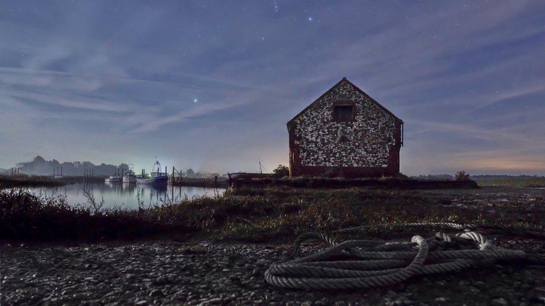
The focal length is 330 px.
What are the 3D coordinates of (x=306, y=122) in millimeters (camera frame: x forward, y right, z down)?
(25812, 2722, -2427)

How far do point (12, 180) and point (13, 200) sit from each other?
46061 mm

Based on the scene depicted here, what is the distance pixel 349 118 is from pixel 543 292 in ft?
76.1

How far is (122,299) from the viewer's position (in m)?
3.32

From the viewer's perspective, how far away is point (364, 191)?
1509 centimetres

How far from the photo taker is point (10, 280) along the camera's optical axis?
4.12 metres

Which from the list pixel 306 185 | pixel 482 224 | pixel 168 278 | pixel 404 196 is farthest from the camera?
pixel 306 185

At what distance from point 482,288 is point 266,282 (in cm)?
214

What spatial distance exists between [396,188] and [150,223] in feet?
52.0

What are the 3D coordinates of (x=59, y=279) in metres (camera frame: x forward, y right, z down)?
(4.06, -2.65, 1.58)

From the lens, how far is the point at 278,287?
337 centimetres

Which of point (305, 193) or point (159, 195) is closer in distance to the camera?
point (305, 193)

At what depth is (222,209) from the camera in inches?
435

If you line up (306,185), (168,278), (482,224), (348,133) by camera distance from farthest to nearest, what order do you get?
1. (348,133)
2. (306,185)
3. (482,224)
4. (168,278)

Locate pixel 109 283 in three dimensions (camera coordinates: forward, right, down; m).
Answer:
(3.75, -1.87, 1.51)

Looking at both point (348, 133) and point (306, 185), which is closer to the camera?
point (306, 185)

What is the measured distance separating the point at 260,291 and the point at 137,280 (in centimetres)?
154

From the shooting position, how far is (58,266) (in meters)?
4.62

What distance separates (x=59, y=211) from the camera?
345 inches

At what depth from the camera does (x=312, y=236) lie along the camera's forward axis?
16.9ft

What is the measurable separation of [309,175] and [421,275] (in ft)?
69.7

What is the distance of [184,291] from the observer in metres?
3.38
